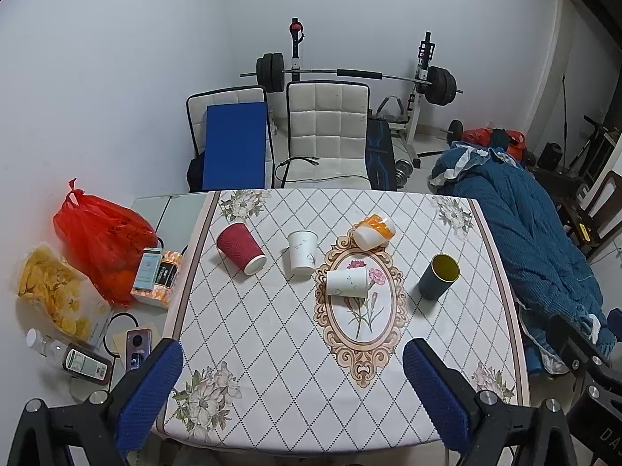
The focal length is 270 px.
If this image were shown on a transparent display and viewed from its front, is the red cup located at (241, 249) to the right or left of the orange-and-white cup located at (373, 230)? left
Does a tool sliding straight from the orange-and-white cup located at (373, 230) to the red cup located at (241, 249) move toward the image's right edge? no
Would the red bag located at (102, 234) get closer to the centre if the camera's view shifted right? no
